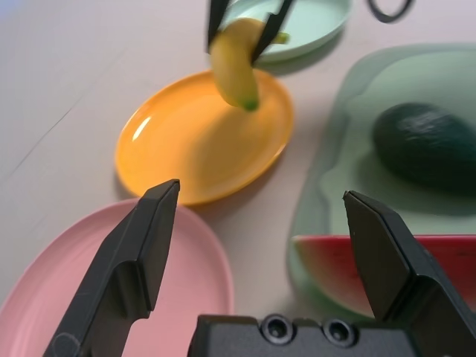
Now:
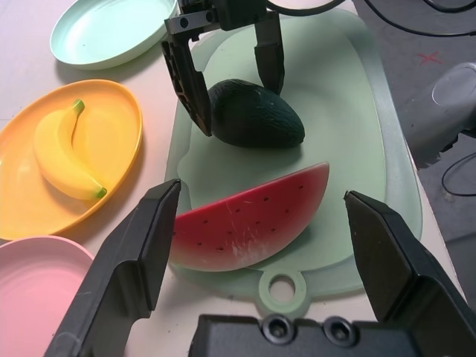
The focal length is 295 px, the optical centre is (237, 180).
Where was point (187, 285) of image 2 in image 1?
[308, 312]
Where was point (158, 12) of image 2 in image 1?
[330, 17]
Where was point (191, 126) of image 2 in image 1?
[344, 138]
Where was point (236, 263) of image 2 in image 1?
hidden
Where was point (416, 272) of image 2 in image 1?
on the gripper
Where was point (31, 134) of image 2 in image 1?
[180, 104]
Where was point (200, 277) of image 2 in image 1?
[326, 309]
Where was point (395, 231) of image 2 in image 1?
on the gripper
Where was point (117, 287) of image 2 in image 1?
on the gripper
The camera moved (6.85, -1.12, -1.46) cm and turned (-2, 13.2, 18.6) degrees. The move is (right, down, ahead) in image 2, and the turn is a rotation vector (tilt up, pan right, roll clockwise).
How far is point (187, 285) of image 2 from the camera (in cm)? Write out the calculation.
Match in image 1: (308, 312)
Lens distortion: small
Without the rotation = (308, 312) rotated by (2, -13.2, -18.6) degrees = (274, 278)
Shift in x = 274 - 187 = 87 px
Pixels from centre = 274 - 237 = 37 px
Depth = (focal length * move right - pixels from centre * move ahead) / shift = (295 * 6.85 - 37 * (-1.46)) / 87 = (2020.75 - (-54.02)) / 87 = 2074.77 / 87 = 23.8 cm
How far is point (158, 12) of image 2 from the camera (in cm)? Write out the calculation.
Match in image 1: (330, 17)
Lens distortion: small
Without the rotation = (330, 17) rotated by (2, -13.2, -18.6) degrees = (204, -3)
Shift in x = 204 - 158 = 46 px
Pixels from centre = 204 - 237 = -33 px
Depth = (focal length * move right - pixels from centre * move ahead) / shift = (295 * 6.85 - (-33) * (-1.46)) / 46 = (2020.75 - 48.18) / 46 = 1972.57 / 46 = 42.9 cm
